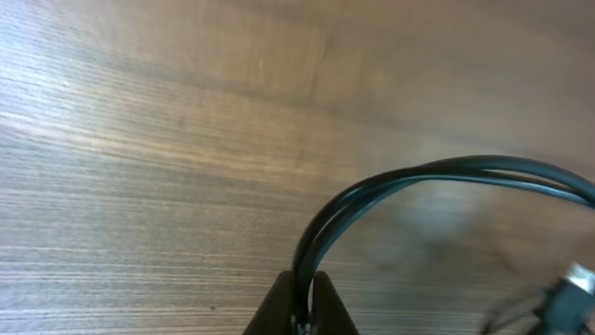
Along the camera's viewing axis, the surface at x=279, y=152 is 218 mm out.
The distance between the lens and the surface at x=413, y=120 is 241 mm.
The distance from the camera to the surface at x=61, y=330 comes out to 196 mm.
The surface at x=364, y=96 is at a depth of 230 mm.
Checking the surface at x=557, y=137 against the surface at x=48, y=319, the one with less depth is the surface at x=48, y=319.
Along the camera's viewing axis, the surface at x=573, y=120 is 282 mm out.
